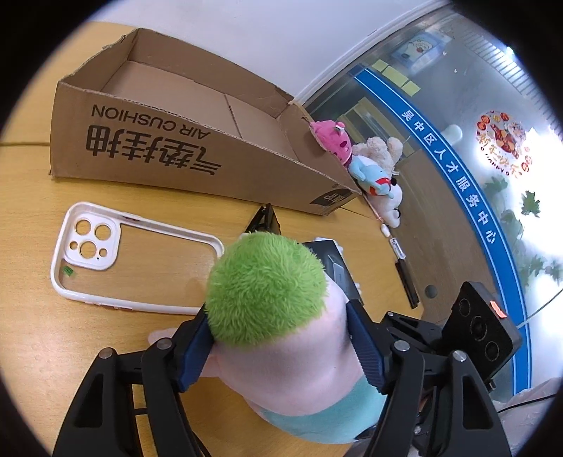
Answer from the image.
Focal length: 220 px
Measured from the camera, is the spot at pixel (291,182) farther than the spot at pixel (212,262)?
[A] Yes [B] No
A
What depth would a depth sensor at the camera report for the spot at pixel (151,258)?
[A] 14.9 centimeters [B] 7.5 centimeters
A
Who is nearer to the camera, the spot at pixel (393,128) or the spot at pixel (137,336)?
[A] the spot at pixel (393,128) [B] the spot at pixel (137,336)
B
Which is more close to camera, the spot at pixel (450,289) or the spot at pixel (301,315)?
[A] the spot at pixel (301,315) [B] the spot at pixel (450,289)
A
